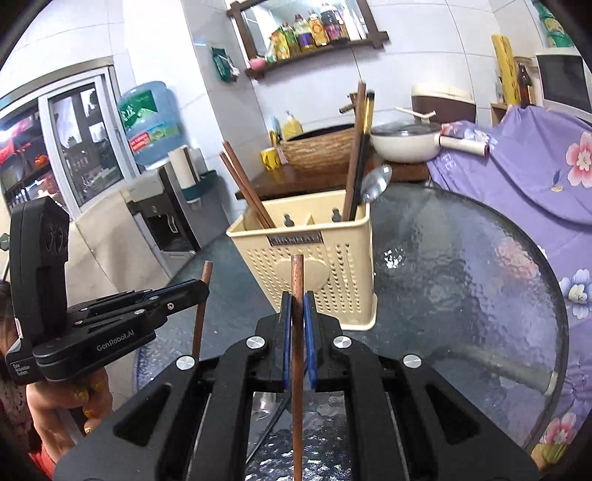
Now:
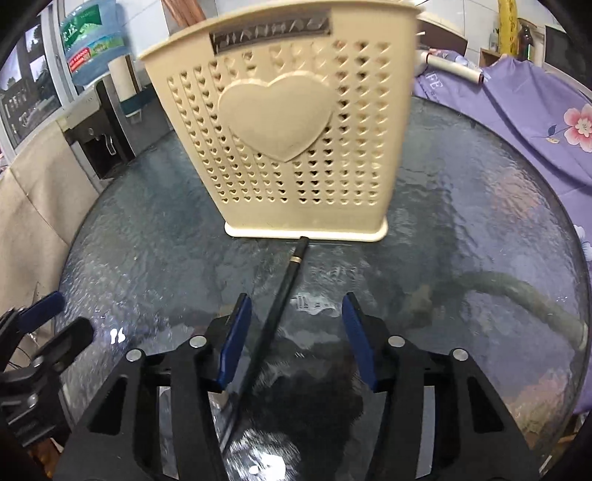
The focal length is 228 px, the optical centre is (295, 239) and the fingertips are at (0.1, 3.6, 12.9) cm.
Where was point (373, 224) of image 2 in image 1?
[364, 320]
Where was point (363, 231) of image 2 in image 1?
[359, 324]
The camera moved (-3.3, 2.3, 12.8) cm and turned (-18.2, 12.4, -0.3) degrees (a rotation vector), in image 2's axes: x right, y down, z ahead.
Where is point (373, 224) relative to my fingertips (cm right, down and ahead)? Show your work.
Same point in image 1: (364, 320)
Lens distortion: small
Corrected for the turn = (364, 320) rotated by (18.2, -12.4, 0.3) degrees = (310, 243)
Parallax in x = 310 − 373 = -63 px
Pixels from centre = 310 − 295 = 15 px
Depth = (focal length × move right − pixels from centre × move ahead) ÷ parallax = (228 × (-3.3) − 15 × 12.8) ÷ (-63) = (-752.4 − 192) ÷ (-63) = -944.4 ÷ (-63) = 15.0 cm
Right of the camera ≈ 5.3 cm
Down from the camera ≈ -1.0 cm
Offset = (right, down, depth) − fingertips = (5.3, -1.0, 15.0) − (0.1, 3.6, 12.9) = (5.2, -4.6, 2.1) cm
Would closing now pinch that exact spot? no
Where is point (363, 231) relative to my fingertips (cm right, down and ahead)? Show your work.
Same point in image 1: (359, 324)
Lens distortion: too large to triangulate
Depth by eye ≈ 16.3 cm
Right of the camera = (x − centre x) × depth ÷ focal length = (363 − 295) × 16.3 ÷ 228 = 4.9 cm
Down from the camera = (y − centre y) × depth ÷ focal length = (231 − 239) × 16.3 ÷ 228 = -0.6 cm
Offset = (right, down, depth) − fingertips = (4.9, -0.6, 16.3) − (0.1, 3.6, 12.9) = (4.8, -4.2, 3.4) cm
Would closing now pinch that exact spot? no
